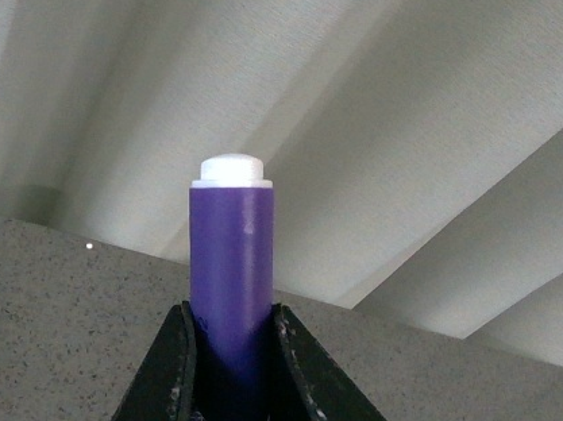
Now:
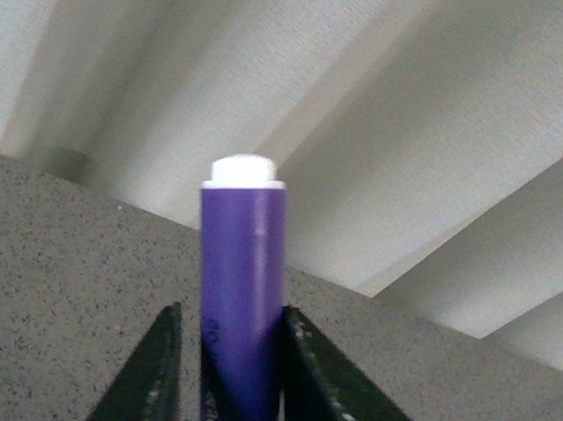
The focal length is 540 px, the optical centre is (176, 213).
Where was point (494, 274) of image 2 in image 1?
[470, 276]
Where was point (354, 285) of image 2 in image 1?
[332, 298]
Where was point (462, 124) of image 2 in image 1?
[418, 139]
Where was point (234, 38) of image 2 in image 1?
[183, 76]
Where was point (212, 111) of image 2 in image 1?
[170, 147]
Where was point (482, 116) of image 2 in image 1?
[437, 130]
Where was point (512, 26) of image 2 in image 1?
[456, 42]
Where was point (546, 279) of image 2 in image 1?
[521, 277]
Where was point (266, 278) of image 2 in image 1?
moved
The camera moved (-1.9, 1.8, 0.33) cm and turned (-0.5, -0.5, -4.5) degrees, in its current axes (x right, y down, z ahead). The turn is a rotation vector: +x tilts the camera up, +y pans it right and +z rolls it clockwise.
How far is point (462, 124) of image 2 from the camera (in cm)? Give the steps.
Same point in image 1: (418, 139)
Lens distortion: small
Without the rotation = (418, 139) rotated by (0.5, 0.5, 4.5) degrees = (429, 153)
Shift in x = 429 − 462 = -33 px
Pixels from centre = 429 − 176 = 253 px
Depth = (focal length × move right − pixels from centre × move ahead) ÷ shift = (540 × (-1.9) − 253 × 0.33) ÷ (-33) = (-1026 − 83.49) ÷ (-33) = -1109.49 ÷ (-33) = 33.6 cm
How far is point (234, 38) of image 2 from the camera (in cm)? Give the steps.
Same point in image 1: (183, 76)
Lens distortion: small
Without the rotation = (183, 76) rotated by (0.5, 0.5, 4.5) degrees = (199, 72)
Shift in x = 199 − 234 = -35 px
Pixels from centre = 199 − 176 = 23 px
Depth = (focal length × move right − pixels from centre × move ahead) ÷ shift = (540 × (-1.9) − 23 × 0.33) ÷ (-35) = (-1026 − 7.59) ÷ (-35) = -1033.59 ÷ (-35) = 29.5 cm
